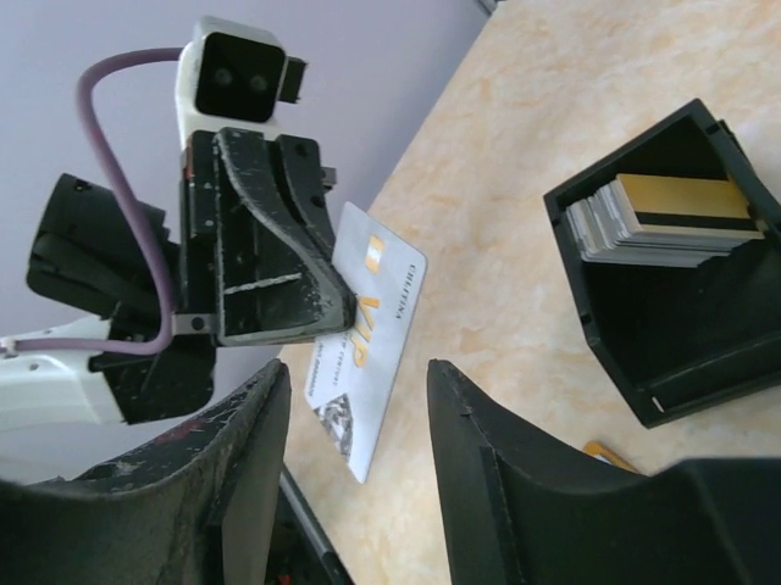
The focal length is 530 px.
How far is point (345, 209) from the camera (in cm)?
18.6
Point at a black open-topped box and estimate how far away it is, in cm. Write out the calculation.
Position in the image: (718, 329)
Opposite edges: (621, 148), (756, 390)
Size in pixels = √((756 - 621)² + (390 - 148)²) = 277 px
Physical size ≈ 18.2 cm
Depth = focal length × physical size / size in pixels = 530 × 18.2 / 277 = 34.8 cm
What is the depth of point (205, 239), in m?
0.24
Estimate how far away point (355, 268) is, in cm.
18.0
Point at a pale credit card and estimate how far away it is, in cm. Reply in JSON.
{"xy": [380, 265], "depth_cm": 16.7}
